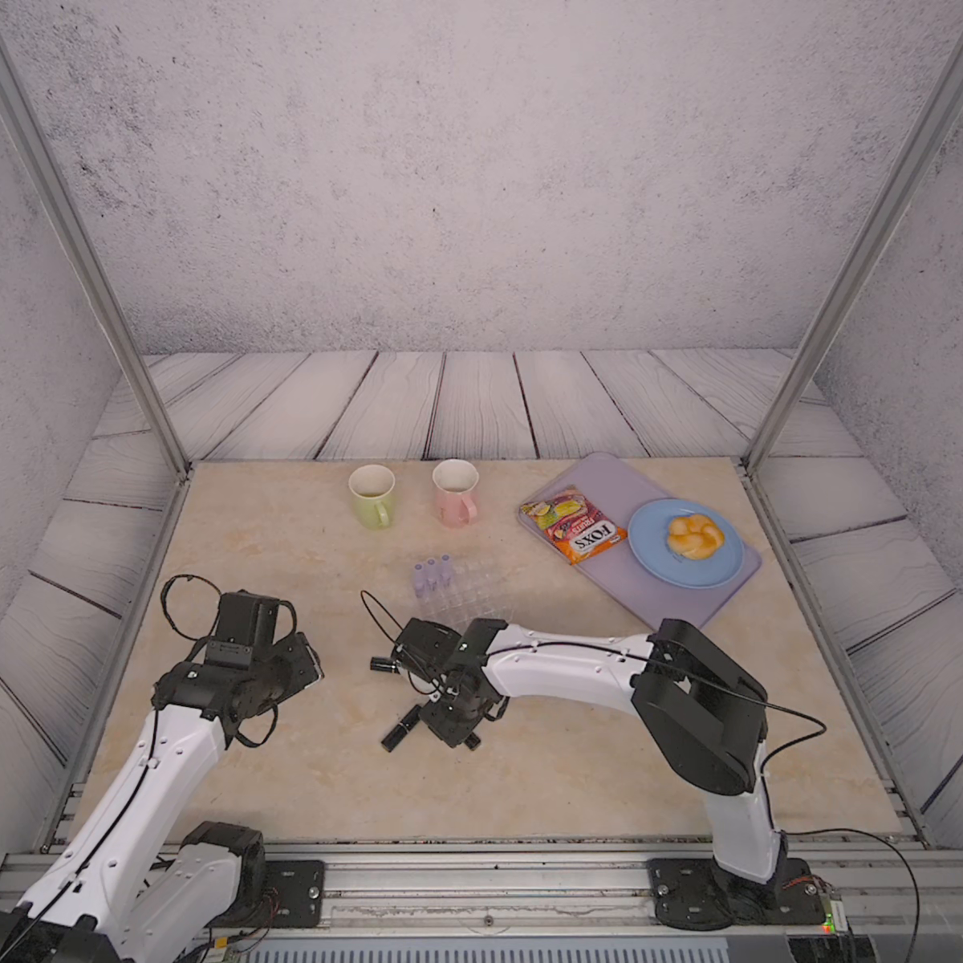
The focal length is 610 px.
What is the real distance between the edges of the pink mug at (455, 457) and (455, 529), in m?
0.128
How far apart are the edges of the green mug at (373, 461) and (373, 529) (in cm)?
12.5
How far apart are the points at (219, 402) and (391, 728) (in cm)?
69.0
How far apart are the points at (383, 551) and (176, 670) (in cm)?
53.4
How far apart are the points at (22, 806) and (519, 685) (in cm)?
59.6
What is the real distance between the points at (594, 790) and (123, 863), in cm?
61.2
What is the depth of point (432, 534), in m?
1.124
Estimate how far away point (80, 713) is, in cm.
93.6
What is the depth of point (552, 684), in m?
0.582
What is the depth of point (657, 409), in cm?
118.2
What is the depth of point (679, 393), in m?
1.148
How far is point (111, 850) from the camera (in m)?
0.439
